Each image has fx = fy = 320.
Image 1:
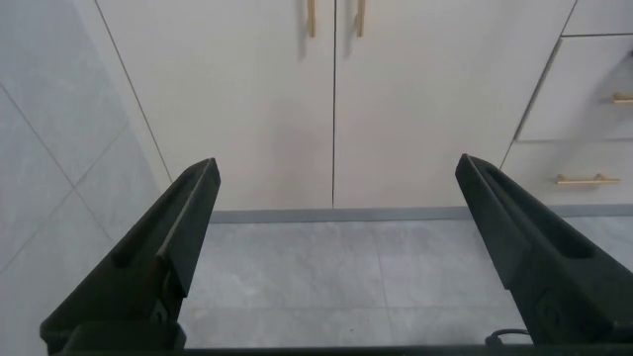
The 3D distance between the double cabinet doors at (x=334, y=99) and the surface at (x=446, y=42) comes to 0.228 m.
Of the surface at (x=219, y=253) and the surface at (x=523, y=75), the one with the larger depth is the surface at (x=219, y=253).
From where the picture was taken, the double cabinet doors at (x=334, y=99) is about 0.655 m away.
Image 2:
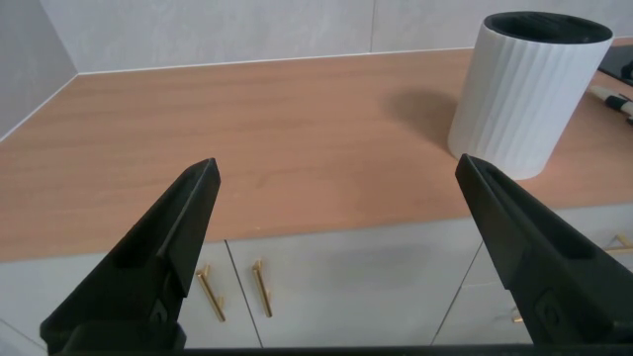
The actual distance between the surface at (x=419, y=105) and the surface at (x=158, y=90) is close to 0.578 m.
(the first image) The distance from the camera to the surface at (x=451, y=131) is 0.709 m.
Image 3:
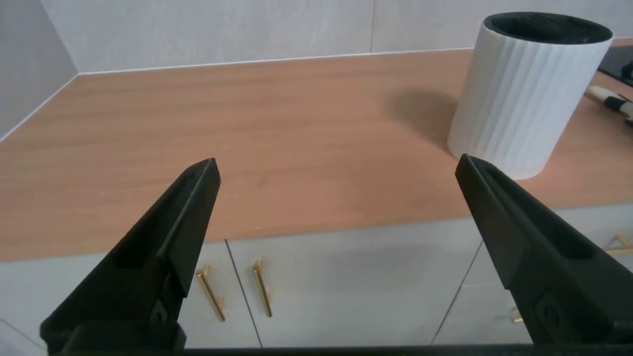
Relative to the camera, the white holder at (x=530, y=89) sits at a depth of 0.385 m.
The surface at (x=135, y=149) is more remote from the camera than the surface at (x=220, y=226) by 0.137 m.
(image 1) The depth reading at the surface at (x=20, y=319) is 0.405 m.
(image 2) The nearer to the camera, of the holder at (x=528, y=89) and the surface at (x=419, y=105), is the holder at (x=528, y=89).
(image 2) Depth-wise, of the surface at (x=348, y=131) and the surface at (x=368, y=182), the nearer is the surface at (x=368, y=182).
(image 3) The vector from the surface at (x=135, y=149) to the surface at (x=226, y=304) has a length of 0.304 m.
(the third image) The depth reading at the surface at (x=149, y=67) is 0.843 m.
